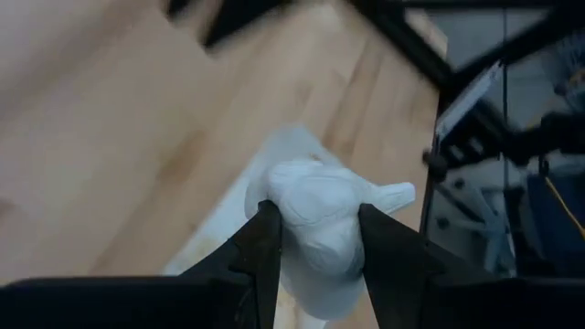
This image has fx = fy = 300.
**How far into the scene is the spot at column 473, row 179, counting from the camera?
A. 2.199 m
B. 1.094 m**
A

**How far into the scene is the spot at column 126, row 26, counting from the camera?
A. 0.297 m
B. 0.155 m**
A

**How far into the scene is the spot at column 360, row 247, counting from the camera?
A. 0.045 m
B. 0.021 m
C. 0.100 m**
C

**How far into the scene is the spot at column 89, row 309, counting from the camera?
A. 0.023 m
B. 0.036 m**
B

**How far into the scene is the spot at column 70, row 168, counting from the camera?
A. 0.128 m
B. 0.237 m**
B

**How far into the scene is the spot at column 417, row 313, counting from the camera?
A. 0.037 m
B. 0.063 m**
B

